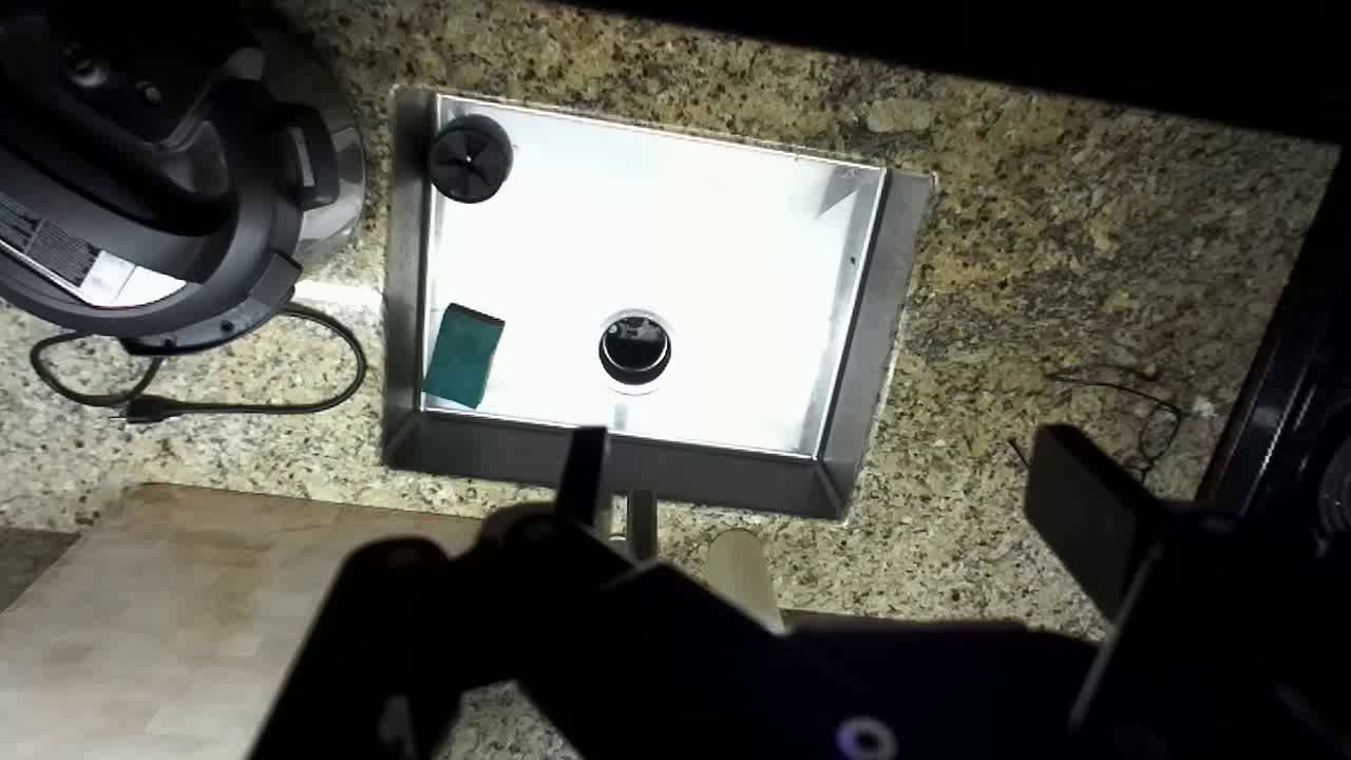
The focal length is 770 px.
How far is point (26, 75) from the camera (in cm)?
46.1
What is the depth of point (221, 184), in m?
0.50
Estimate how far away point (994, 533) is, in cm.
90.0
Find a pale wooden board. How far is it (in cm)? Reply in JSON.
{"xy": [159, 633], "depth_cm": 65.9}
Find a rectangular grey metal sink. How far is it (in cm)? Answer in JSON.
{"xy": [872, 318], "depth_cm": 87.9}
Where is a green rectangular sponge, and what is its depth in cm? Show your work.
Location: (464, 355)
Endpoints: (449, 401), (476, 310)
Size in the image = √((476 - 449)² + (401 - 310)²) = 95 px
True size ≈ 12.0 cm
Distance = focal length · true size / size in the image = 770 · 12.0 / 95 = 97.3 cm
